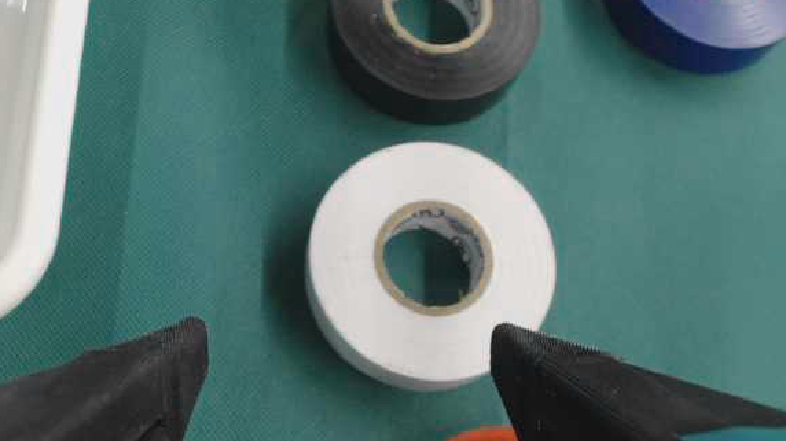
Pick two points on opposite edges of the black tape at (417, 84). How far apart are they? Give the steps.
Physical size ≈ 6.5 cm
Edge pixels: (334, 52), (531, 52)
Apparent size = 531 − 334 = 197 px
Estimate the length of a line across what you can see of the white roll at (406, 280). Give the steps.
Physical size ≈ 7.8 cm
Edge pixels: (333, 346), (517, 182)
Apparent size = √((517 − 333)² + (346 − 182)²) = 246 px
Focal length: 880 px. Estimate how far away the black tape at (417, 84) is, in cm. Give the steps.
Distance from the camera = focal length × physical size ÷ apparent size = 880 × 6.5 ÷ 197 = 29.0 cm
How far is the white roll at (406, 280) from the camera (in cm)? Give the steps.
Distance from the camera = focal length × physical size ÷ apparent size = 880 × 7.8 ÷ 246 = 27.9 cm
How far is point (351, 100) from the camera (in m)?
0.30
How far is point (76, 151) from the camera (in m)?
0.28
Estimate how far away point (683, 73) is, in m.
0.32
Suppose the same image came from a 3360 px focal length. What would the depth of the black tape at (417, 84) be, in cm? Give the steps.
Distance from the camera = focal length × physical size ÷ apparent size = 3360 × 6.5 ÷ 197 = 110.9 cm
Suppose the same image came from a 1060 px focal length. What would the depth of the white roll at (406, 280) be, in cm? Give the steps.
Distance from the camera = focal length × physical size ÷ apparent size = 1060 × 7.8 ÷ 246 = 33.6 cm
